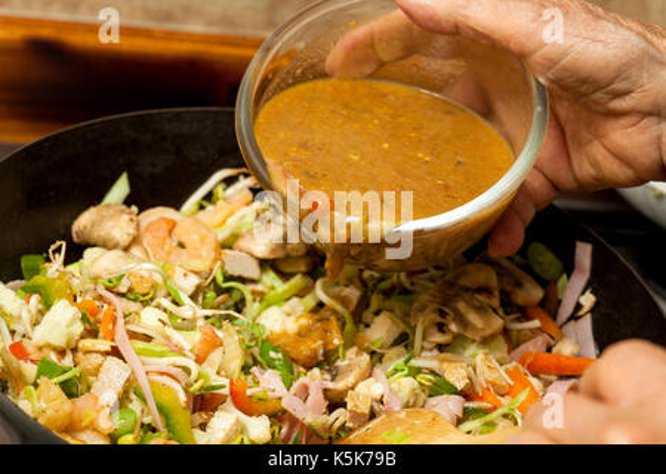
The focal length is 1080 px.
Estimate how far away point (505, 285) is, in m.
0.524
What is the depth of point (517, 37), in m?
0.459
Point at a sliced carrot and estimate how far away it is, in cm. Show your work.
Position in the image: (555, 363)
Edge pixels: (520, 362), (591, 365)
Span in the image = √((591 - 520)² + (365 - 362)²) = 71 px
True span ≈ 3.3 cm
Distance = focal length × true span / span in the image = 1080 × 3.3 / 71 = 50.2 cm
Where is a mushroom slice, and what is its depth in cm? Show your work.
Position in the image: (458, 311)
Edge pixels: (418, 298), (502, 326)
Span in the image = √((502 - 418)² + (326 - 298)²) = 89 px
True span ≈ 4.1 cm
Distance = focal length × true span / span in the image = 1080 × 4.1 / 89 = 49.8 cm
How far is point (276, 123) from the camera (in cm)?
47.1
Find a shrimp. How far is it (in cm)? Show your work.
Position in the image: (181, 243)
Edge pixels: (141, 233), (219, 252)
Span in the image = √((219 - 141)² + (252 - 233)²) = 80 px
True span ≈ 3.8 cm
Distance = focal length × true span / span in the image = 1080 × 3.8 / 80 = 51.3 cm
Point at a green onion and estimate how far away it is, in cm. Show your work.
Position in the image: (496, 415)
Edge pixels: (461, 430), (529, 391)
Span in the image = √((529 - 461)² + (430 - 391)²) = 78 px
True span ≈ 3.4 cm
Distance = focal length × true span / span in the image = 1080 × 3.4 / 78 = 47.1 cm
